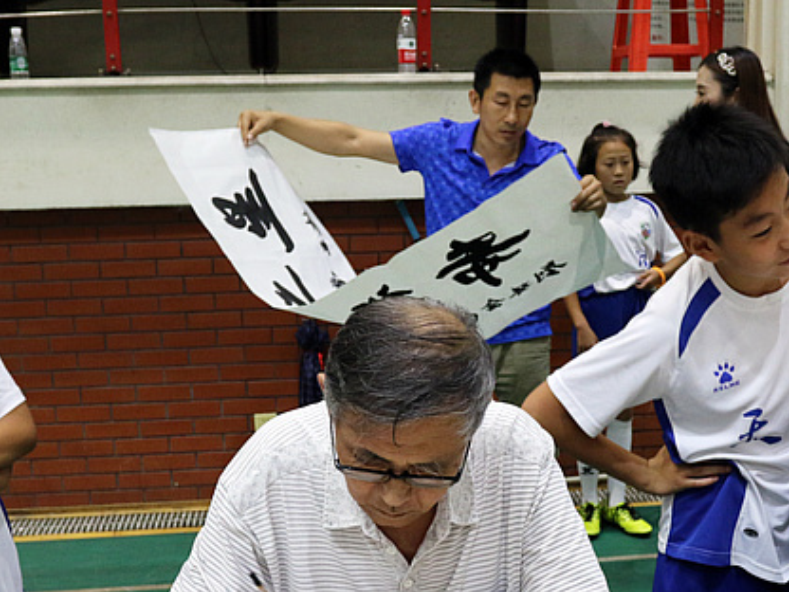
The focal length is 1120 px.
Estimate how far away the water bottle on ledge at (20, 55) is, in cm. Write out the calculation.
Edge pixels: (17, 26), (19, 78)
True size ≈ 22.8 cm
Size in the image = √((19 − 17)² + (78 − 26)²) = 52 px
Depth = focal length × true size ÷ size in the image = 1120 × 22.8 ÷ 52 = 491.1 cm
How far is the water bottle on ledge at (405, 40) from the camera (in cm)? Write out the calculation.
Edge pixels: (405, 9), (407, 72)
True size ≈ 28.0 cm
Size in the image = √((407 − 405)² + (72 − 9)²) = 63 px
Depth = focal length × true size ÷ size in the image = 1120 × 28.0 ÷ 63 = 497.8 cm
